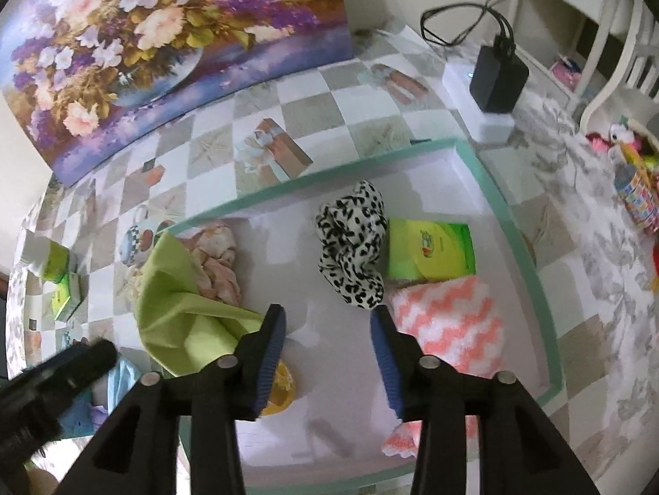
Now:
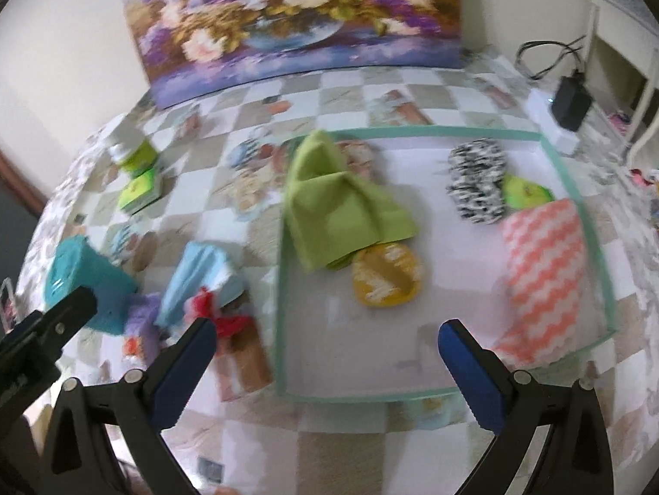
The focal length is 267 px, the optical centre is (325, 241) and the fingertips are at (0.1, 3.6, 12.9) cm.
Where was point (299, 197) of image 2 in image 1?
[150, 334]
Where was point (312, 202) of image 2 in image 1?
[164, 334]
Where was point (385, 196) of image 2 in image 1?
[237, 306]
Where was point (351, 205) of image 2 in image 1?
[203, 327]
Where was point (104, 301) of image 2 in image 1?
[69, 415]
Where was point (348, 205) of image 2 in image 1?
[199, 328]
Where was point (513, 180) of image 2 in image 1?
[406, 229]
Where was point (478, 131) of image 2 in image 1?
[359, 165]
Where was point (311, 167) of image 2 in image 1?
[157, 293]
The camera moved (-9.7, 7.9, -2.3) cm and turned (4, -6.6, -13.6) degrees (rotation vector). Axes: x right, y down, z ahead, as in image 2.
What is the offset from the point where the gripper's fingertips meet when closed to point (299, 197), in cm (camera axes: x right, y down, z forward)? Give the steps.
Same point in image 1: (150, 334)
Lens distortion: too large to triangulate
Depth by eye ≈ 17.7 cm
Right of the camera = (x - centre x) * depth / focal length = (299 - 325) * 17.7 / 267 = -1.7 cm
Down from the camera = (y - centre y) * depth / focal length = (197 - 241) * 17.7 / 267 = -2.9 cm
From the fingertips = (right, down, depth) - fingertips = (-1.7, -2.9, 17.7) - (0.1, 3.6, 12.9) = (-1.8, -6.5, 4.8) cm
If I closed now, would that point be between the fingertips? no
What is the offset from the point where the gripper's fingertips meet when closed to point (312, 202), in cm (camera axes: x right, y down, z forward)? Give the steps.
Same point in image 1: (164, 334)
Lens distortion: too large to triangulate
Depth by eye ≈ 18.2 cm
Right of the camera = (x - centre x) * depth / focal length = (312 - 325) * 18.2 / 267 = -0.9 cm
Down from the camera = (y - centre y) * depth / focal length = (202 - 241) * 18.2 / 267 = -2.7 cm
From the fingertips = (right, down, depth) - fingertips = (-0.9, -2.7, 18.2) - (0.1, 3.6, 12.9) = (-1.0, -6.3, 5.3) cm
If I closed now, would that point be between the fingertips? no
